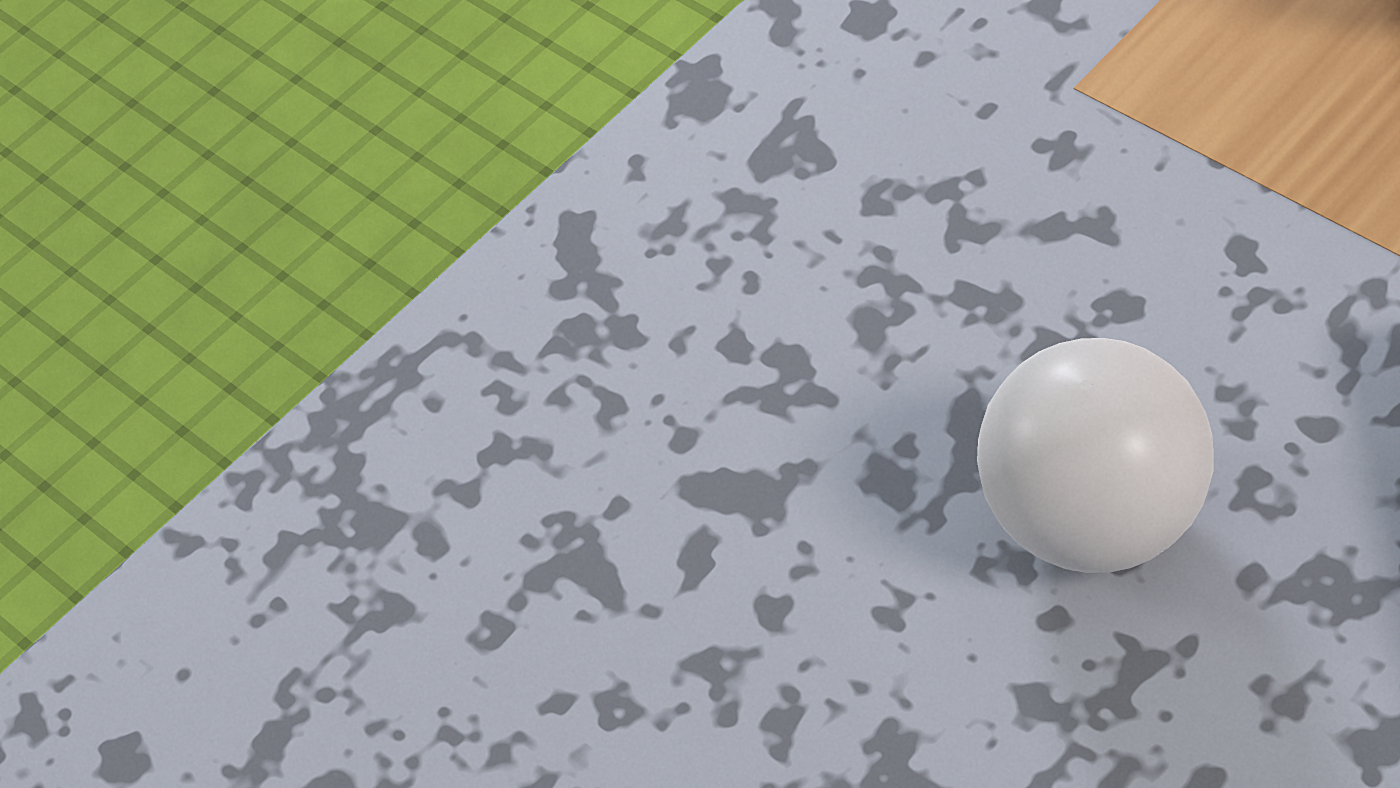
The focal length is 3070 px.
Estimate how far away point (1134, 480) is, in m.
0.501
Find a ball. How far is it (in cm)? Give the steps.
Location: (1095, 455)
Edge pixels: (977, 455), (1212, 455)
Size in the image = 1212 - 977 = 235 px
Physical size ≈ 3.9 cm
Depth = focal length × physical size / size in the image = 3070 × 3.9 / 235 = 50.9 cm
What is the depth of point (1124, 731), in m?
0.510
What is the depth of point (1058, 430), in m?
0.503
